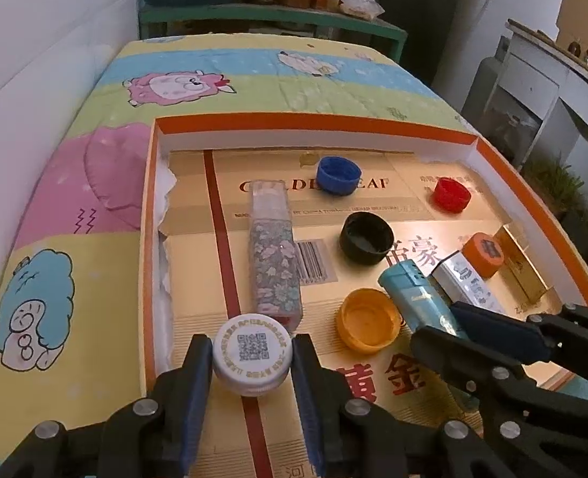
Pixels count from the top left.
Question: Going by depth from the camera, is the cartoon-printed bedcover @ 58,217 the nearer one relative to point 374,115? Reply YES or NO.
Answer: YES

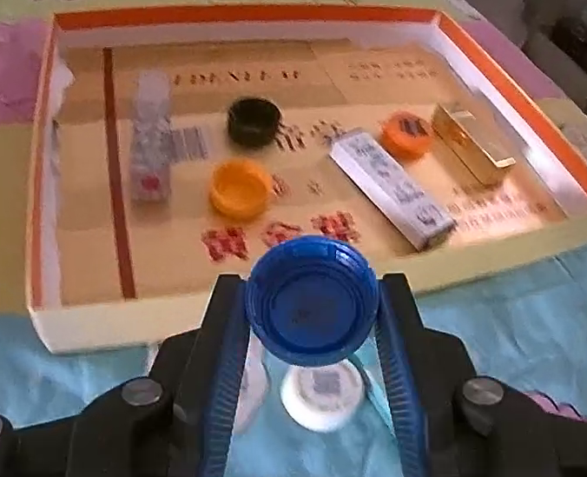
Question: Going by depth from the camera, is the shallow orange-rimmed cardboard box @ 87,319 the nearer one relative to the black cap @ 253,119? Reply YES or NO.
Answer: YES

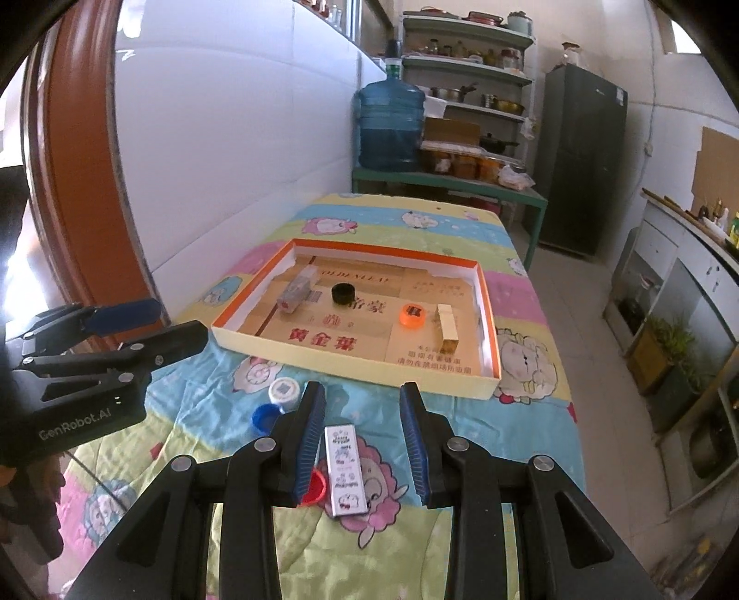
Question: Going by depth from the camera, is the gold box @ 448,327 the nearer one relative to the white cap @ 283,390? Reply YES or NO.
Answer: NO

